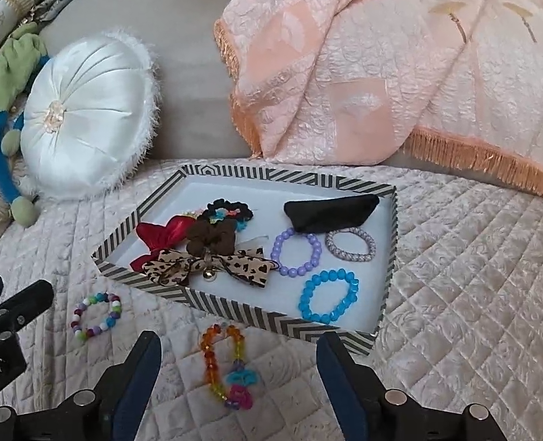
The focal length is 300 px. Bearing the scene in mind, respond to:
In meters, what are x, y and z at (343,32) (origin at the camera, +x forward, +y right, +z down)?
(0.424, 0.127, -0.315)

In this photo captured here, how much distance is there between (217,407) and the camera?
0.675ft

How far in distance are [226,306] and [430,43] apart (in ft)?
1.557

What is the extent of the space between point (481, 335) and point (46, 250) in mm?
625

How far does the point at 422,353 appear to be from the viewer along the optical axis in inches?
9.02

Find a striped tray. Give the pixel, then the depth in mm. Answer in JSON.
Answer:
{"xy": [242, 312], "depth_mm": 257}

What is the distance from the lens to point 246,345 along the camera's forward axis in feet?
0.835

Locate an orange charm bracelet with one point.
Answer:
(211, 361)

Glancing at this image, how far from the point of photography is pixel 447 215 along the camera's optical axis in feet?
1.241

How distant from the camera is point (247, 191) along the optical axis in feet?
1.492

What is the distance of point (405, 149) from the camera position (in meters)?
0.461

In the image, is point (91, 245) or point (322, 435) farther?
point (91, 245)

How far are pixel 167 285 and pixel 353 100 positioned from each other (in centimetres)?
39.2

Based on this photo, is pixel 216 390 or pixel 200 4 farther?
pixel 200 4

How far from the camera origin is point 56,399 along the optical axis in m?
0.203

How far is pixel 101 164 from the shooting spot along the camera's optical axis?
1.608 ft

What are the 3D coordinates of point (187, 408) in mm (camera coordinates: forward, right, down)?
(204, -65, 152)

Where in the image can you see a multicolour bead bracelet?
[113,317]

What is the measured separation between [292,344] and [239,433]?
9.2 cm

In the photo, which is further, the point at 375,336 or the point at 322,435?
the point at 375,336
